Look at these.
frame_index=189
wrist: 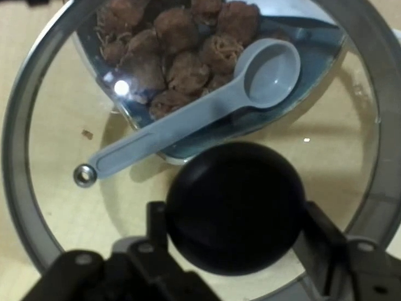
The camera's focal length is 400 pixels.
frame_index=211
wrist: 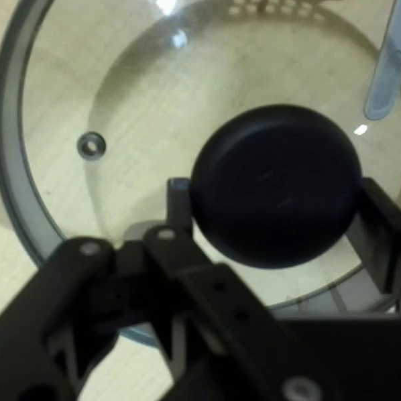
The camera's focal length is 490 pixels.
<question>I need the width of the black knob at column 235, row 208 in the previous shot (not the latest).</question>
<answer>About 53 millimetres across.</answer>
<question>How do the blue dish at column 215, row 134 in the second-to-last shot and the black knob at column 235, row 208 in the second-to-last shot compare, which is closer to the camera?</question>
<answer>That would be the black knob.</answer>
